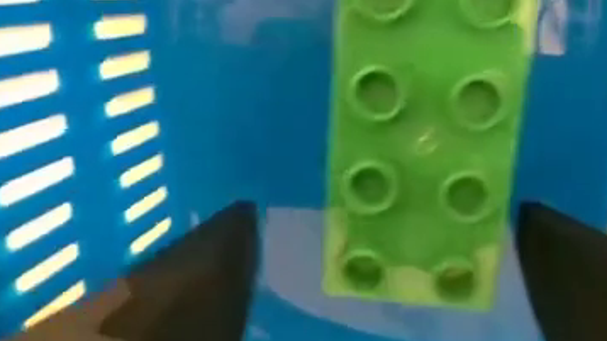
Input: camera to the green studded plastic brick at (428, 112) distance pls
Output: 9.1 cm
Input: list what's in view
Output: green studded brick, blue slotted basket, dark gripper jaws
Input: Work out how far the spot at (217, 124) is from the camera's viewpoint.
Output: 16.1 cm
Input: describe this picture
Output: A close, blurry view down into a blue plastic basket with slotted sides, with a green studded toy brick between two dark gripper jaws.
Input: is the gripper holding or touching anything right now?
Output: It doesn't look like it's gripping anything yet; the dark blurry jaws are on either side of a green studded brick.
